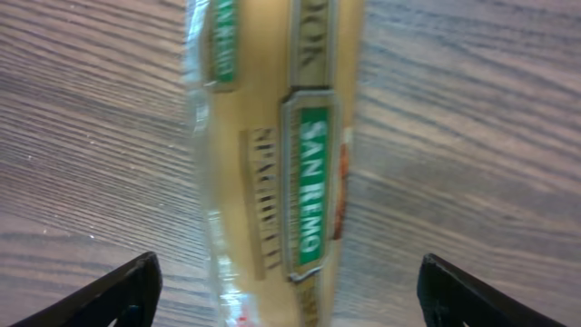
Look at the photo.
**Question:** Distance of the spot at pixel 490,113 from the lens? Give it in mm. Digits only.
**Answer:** 140

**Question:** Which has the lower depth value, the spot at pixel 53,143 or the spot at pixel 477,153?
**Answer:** spot at pixel 477,153

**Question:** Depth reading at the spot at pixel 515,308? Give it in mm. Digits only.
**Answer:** 60

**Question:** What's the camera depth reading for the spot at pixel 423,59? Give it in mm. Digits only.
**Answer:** 136

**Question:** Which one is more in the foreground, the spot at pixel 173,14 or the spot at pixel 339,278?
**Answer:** spot at pixel 173,14

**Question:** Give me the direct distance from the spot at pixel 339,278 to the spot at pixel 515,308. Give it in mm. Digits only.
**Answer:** 123

